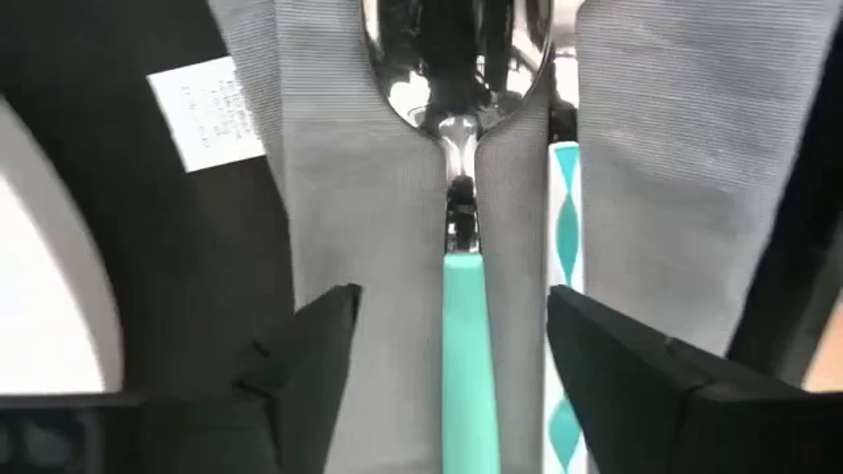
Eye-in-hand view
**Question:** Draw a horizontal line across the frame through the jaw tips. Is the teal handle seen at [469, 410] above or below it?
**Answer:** Below

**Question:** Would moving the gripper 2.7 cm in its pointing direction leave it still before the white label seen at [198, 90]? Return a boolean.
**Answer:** False

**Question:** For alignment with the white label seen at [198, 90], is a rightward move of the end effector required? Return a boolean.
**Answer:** False

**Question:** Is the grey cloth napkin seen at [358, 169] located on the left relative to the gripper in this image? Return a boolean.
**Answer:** True

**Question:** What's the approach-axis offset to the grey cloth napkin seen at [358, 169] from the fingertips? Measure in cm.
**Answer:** 0.8

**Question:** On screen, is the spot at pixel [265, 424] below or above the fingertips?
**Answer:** Below

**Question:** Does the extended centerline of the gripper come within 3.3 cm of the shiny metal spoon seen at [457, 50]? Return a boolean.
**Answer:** False

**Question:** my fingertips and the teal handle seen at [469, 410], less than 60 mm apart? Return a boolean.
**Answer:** True

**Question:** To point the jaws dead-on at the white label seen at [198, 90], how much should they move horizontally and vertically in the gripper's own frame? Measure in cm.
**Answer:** left 6.6 / up 5.2

